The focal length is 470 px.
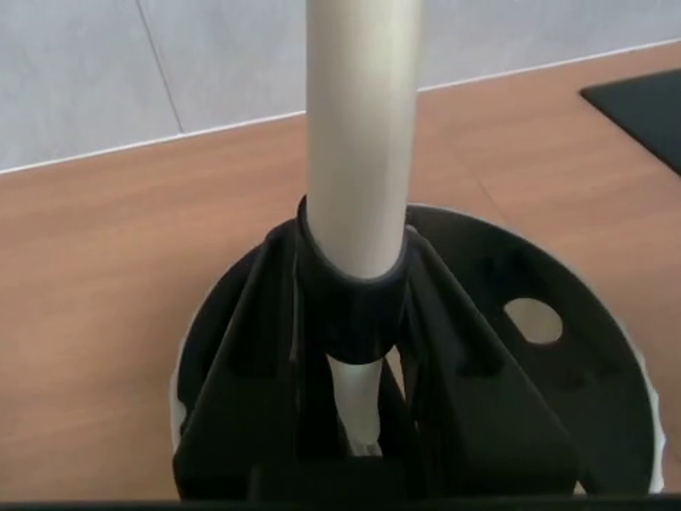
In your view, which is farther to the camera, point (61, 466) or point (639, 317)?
point (639, 317)

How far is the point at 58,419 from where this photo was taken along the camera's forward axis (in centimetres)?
34.2

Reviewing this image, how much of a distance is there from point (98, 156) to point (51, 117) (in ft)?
0.276

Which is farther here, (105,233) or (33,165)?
(33,165)

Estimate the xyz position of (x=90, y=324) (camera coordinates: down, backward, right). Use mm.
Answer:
(63, -405, -230)

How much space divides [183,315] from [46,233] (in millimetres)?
212

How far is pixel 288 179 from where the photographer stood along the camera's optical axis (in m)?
0.548

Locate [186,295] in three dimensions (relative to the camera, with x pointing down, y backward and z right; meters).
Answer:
(0.038, -0.429, -0.147)

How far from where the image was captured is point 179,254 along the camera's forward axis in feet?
1.531

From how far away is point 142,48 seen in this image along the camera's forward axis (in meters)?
0.563

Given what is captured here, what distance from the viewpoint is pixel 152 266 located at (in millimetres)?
455

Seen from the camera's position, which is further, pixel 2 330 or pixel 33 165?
pixel 33 165

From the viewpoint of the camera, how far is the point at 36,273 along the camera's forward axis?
0.447 metres

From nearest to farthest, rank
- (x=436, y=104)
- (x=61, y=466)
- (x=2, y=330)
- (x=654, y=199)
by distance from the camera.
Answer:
(x=61, y=466)
(x=2, y=330)
(x=654, y=199)
(x=436, y=104)

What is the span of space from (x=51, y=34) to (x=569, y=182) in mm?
636

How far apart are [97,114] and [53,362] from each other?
375 millimetres

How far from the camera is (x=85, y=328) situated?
402 mm

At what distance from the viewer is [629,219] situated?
20.00 inches

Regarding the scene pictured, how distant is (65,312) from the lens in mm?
413

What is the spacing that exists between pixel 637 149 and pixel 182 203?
0.557 m

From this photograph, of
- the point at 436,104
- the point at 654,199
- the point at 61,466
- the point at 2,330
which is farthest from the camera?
the point at 436,104

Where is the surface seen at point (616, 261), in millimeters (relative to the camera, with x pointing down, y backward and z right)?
(6, -467, 271)

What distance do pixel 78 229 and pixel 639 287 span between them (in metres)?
0.576
